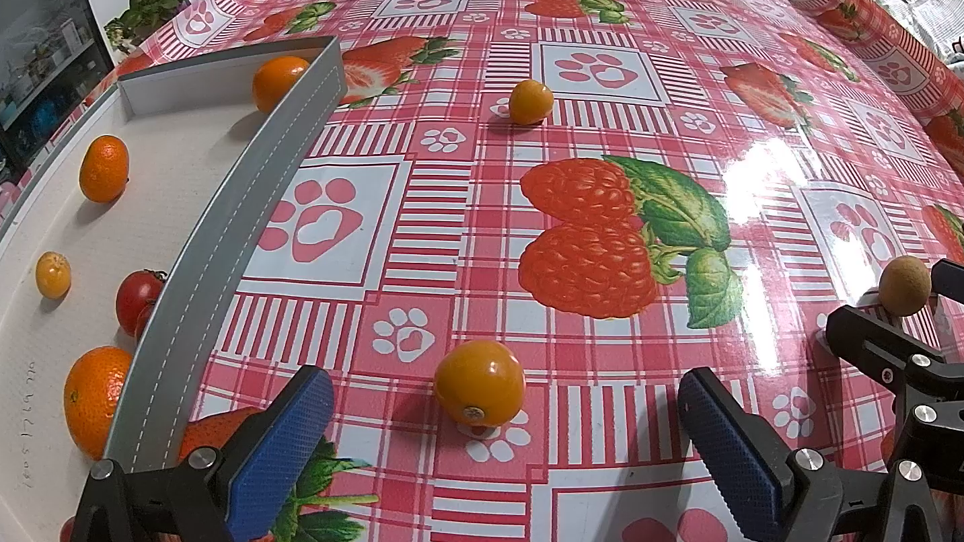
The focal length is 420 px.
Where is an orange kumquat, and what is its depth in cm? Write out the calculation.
Pixel: (478, 382)
Edge pixels: (446, 413), (516, 358)
Size in pixels = √((516 − 446)² + (413 − 358)²) = 89 px
Real size ≈ 2.2 cm
Depth = focal length × real size ÷ size in pixels = 420 × 2.2 ÷ 89 = 10.4 cm
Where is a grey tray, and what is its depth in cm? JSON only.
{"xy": [231, 222], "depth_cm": 12.5}
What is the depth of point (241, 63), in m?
0.194
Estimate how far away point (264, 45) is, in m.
0.188
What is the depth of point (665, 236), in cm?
14.9
